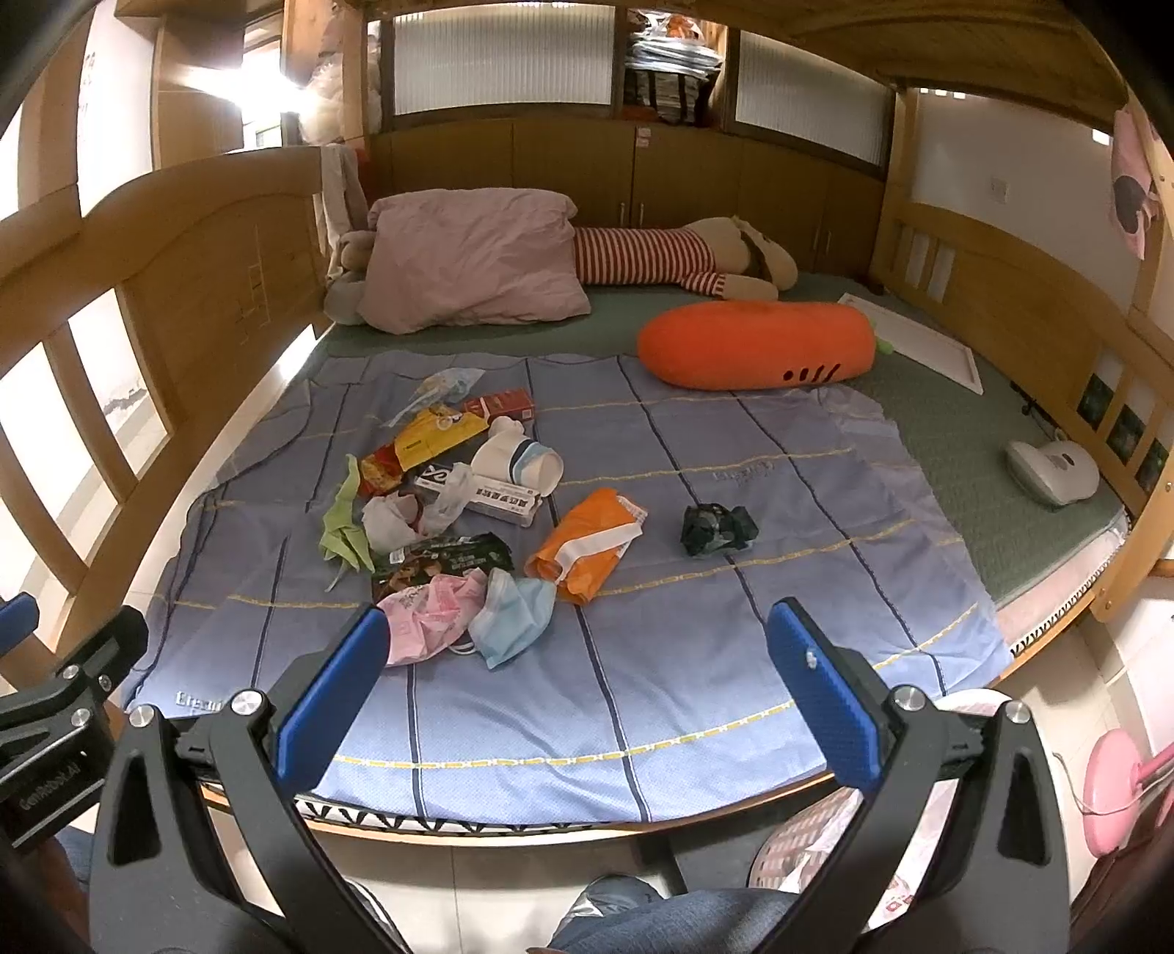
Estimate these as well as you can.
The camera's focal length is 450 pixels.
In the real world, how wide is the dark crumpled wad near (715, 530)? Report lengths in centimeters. Roughly 5.1 cm.
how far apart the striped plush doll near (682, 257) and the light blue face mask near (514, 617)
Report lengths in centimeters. Roughly 104.2 cm.
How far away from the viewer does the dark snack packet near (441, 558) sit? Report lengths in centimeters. Roughly 39.5 cm.
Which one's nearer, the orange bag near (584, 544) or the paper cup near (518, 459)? The orange bag.
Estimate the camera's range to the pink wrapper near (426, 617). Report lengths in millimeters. Roughly 323 mm.
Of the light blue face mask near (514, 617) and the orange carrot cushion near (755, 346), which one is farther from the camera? The orange carrot cushion.
